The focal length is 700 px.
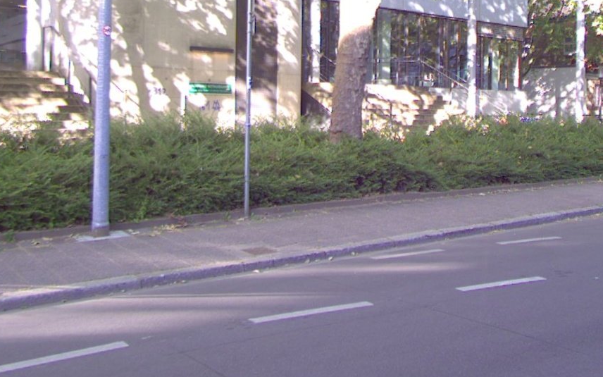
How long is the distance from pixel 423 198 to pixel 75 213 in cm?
545

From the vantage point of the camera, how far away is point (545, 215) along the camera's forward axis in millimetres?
10371

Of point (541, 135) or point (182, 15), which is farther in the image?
point (182, 15)

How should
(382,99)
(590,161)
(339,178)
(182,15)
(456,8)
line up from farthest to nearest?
(456,8) → (382,99) → (182,15) → (590,161) → (339,178)

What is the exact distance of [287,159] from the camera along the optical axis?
1048cm

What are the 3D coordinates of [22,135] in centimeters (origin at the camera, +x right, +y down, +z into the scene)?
(-370, -69, 951)

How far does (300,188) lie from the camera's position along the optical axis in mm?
10264

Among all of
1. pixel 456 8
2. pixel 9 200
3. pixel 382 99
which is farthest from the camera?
pixel 456 8

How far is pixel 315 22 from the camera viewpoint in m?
21.0

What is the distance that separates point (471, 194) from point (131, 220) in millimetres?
5916

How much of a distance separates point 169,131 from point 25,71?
738cm

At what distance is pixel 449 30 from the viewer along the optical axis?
36.2m

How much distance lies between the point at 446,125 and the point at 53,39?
966cm

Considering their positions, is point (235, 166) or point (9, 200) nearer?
point (9, 200)

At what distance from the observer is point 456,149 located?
41.8 feet

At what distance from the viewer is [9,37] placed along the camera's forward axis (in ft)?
71.1

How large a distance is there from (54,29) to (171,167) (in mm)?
9037

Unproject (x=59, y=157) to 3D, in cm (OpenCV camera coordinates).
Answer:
(-302, -39, 896)

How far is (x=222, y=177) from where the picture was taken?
9.61 metres

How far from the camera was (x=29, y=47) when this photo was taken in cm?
1634

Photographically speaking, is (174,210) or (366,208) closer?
(174,210)

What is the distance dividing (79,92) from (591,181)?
38.4 feet

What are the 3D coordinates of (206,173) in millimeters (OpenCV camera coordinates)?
(-1278, -204, 9569)
